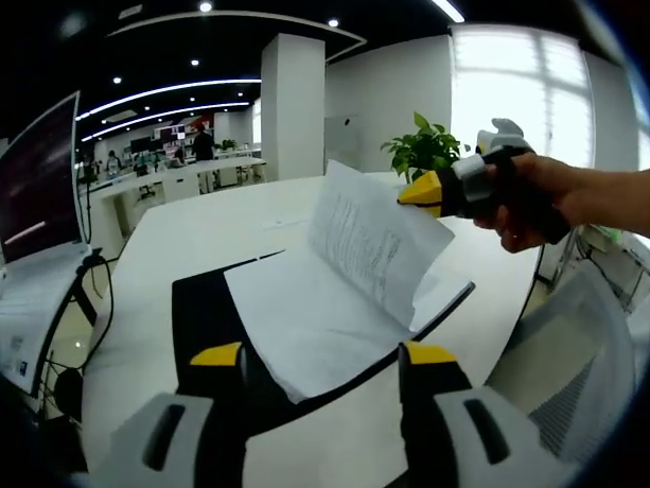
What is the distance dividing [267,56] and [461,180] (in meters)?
3.500

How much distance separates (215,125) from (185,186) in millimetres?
5075

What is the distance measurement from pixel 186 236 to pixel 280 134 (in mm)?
2497

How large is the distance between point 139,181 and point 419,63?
3776 mm

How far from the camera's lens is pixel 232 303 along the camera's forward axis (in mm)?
322

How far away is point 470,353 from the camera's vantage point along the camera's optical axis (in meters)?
0.226

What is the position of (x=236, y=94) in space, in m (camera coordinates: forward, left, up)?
(5.226, 2.623, 4.466)

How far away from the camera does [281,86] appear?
2.313 m

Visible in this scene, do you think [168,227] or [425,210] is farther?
[168,227]

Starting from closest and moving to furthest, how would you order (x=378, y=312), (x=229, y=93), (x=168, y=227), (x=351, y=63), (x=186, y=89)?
(x=378, y=312), (x=168, y=227), (x=351, y=63), (x=186, y=89), (x=229, y=93)

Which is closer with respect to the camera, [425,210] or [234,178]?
[425,210]

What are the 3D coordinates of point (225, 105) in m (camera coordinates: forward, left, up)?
(5.330, 3.007, 4.195)

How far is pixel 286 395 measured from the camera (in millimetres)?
196

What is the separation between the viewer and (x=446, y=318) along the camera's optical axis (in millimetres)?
292

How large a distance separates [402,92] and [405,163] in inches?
93.36

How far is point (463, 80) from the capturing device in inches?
65.70

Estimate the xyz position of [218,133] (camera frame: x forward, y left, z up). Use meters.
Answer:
(5.647, 3.217, 3.374)

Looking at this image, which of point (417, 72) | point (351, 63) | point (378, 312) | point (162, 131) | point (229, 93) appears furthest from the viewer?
point (229, 93)

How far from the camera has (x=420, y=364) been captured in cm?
8.1

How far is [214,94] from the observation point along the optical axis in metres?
4.854

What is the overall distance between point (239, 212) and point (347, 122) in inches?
122.98

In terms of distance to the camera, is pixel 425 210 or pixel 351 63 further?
pixel 351 63

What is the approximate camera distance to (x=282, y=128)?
2.591 meters
